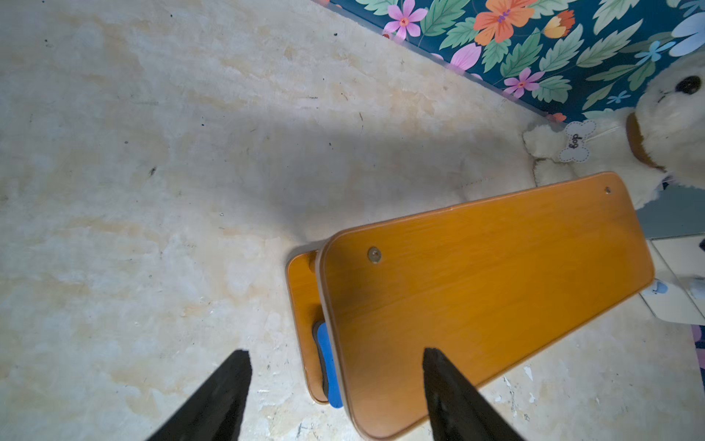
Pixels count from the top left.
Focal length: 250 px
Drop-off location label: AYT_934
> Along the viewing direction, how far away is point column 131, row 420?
approximately 19.5 cm
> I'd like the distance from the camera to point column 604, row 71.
approximately 40.5 cm
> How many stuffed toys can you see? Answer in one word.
One
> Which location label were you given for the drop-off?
AYT_934
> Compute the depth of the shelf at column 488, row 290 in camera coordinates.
approximately 15.4 cm
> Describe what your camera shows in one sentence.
An orange-brown wooden two-tier piece with a blue object on its lower level stands on a pale floor, with a white plush toy and a floral-patterned surface behind it and two dark gripper fingers at the bottom edge.
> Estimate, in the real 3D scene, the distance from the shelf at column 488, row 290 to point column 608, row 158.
approximately 34.5 cm
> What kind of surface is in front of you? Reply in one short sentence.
It is a pale, off-white surface with faint tan blotches and small dark specks.
